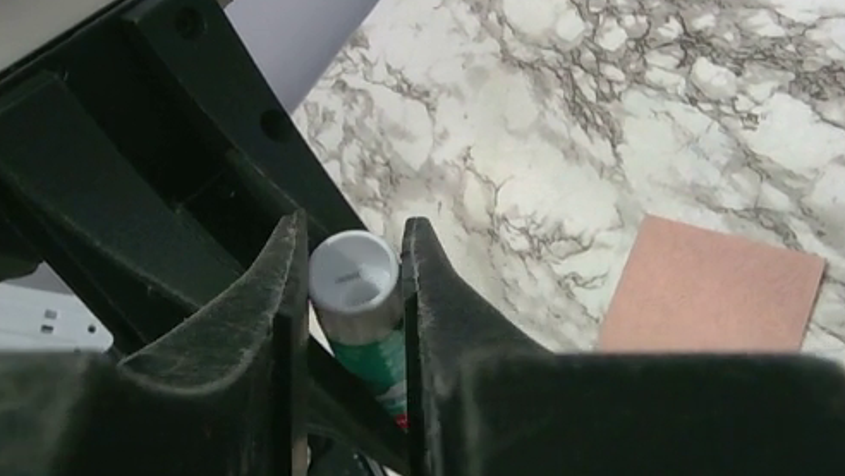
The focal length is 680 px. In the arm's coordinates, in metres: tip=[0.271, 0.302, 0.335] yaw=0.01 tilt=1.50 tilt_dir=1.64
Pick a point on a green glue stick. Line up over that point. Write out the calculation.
Green glue stick: pixel (352, 267)
Going straight down, the gripper lands at: (761, 445)
Offset right in the picture ~ 0.004 m
Offset up in the picture ~ -0.012 m, after correcting for the viewing angle (in raw pixels, the point is above the landing spot)
Picture right, in the arm's axes = (cos(yaw), sin(yaw)) = (cos(0.01), sin(0.01)) = (1.000, 0.010)
Picture up, in the arm's axes = (-sin(yaw), cos(yaw)) = (-0.010, 1.000)
Move = offset right * picture right + offset up * picture up = 0.004 * (1.000, 0.010) + (-0.012) * (-0.010, 1.000) = (0.004, -0.012) m
New position = tip + move = (0.271, 0.302) + (0.004, -0.012) = (0.275, 0.290) m
Length of the move = sqrt(0.004**2 + (-0.012)**2) = 0.013 m
Lined up to begin with (within 0.02 m)? 0.013 < 0.02, so yes
